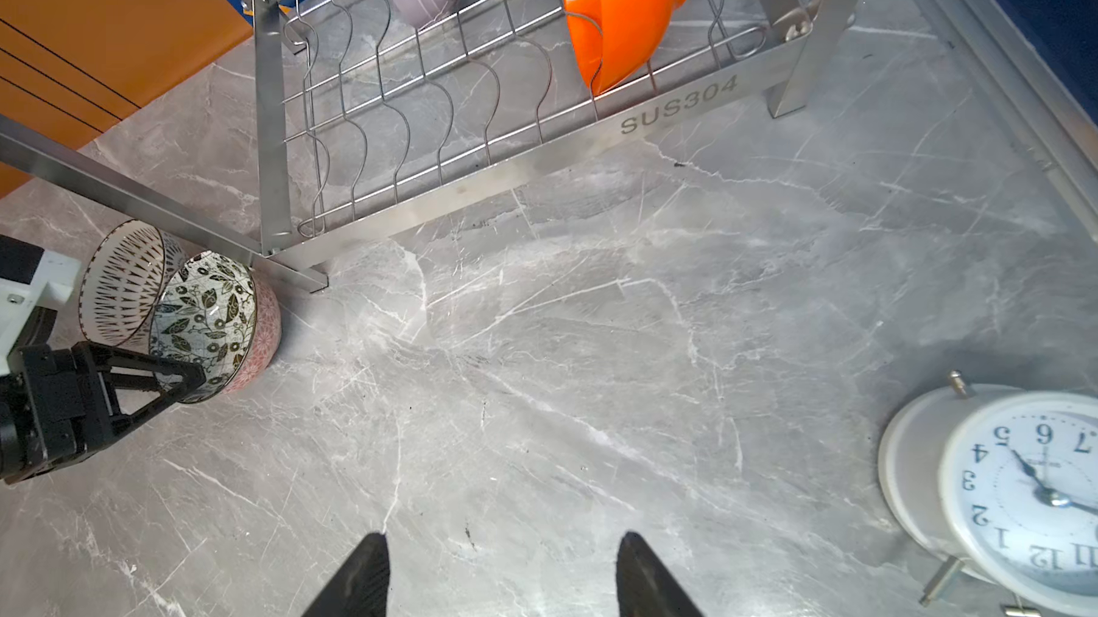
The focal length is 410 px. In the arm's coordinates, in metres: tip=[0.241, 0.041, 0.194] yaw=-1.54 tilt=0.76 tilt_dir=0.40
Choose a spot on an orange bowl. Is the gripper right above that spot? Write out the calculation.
Orange bowl: pixel (631, 2)
Going straight down, the gripper lands at: (598, 475)
Error right in the image ≈ 0.039 m
Error up in the image ≈ 0.223 m
Image right, in the arm's axes = (cos(yaw), sin(yaw)) = (cos(-1.54), sin(-1.54)) = (0.031, -1.000)
Image up, in the arm's axes = (-sin(yaw), cos(yaw)) = (1.000, 0.031)
Move = error right × image right + error up × image up = 0.039 × (0.031, -1.000) + 0.223 × (1.000, 0.031) = (0.224, -0.032) m
Target = tip + move = (0.241, 0.041) + (0.224, -0.032) = (0.465, 0.009) m
Distance to move = √(0.224² + (-0.032)²) = 0.226 m
Lined up (within 0.02 m)? 0.226 ≥ 0.02, so no
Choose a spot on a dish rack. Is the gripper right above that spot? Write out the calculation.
Dish rack: pixel (407, 122)
Going straight down, the gripper lands at: (598, 475)
Error right in the image ≈ -0.156 m
Error up in the image ≈ 0.280 m
Image right, in the arm's axes = (cos(yaw), sin(yaw)) = (cos(-1.54), sin(-1.54)) = (0.031, -1.000)
Image up, in the arm's axes = (-sin(yaw), cos(yaw)) = (1.000, 0.031)
Move = error right × image right + error up × image up = -0.156 × (0.031, -1.000) + 0.280 × (1.000, 0.031) = (0.275, 0.165) m
Target = tip + move = (0.241, 0.041) + (0.275, 0.165) = (0.516, 0.206) m
Distance to move = √(0.275² + 0.165²) = 0.321 m
Lined up (within 0.02 m)? 0.321 ≥ 0.02, so no
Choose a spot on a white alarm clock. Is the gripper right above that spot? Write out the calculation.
White alarm clock: pixel (988, 451)
Going straight down, the gripper lands at: (598, 475)
Error right in the image ≈ 0.169 m
Error up in the image ≈ 0.019 m
Image right, in the arm's axes = (cos(yaw), sin(yaw)) = (cos(-1.54), sin(-1.54)) = (0.031, -1.000)
Image up, in the arm's axes = (-sin(yaw), cos(yaw)) = (1.000, 0.031)
Move = error right × image right + error up × image up = 0.169 × (0.031, -1.000) + 0.019 × (1.000, 0.031) = (0.024, -0.168) m
Target = tip + move = (0.241, 0.041) + (0.024, -0.168) = (0.265, -0.127) m
Distance to move = √(0.024² + (-0.168)²) = 0.170 m
Lined up (within 0.02 m)? 0.170 ≥ 0.02, so no
